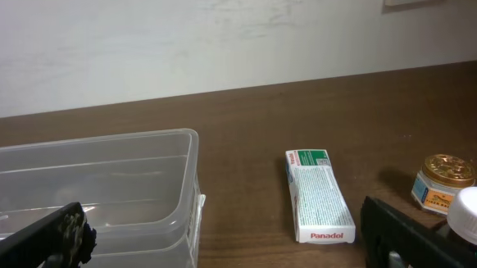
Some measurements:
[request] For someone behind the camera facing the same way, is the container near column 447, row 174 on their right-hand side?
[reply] yes
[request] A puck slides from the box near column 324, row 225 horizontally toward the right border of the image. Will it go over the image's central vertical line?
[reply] no
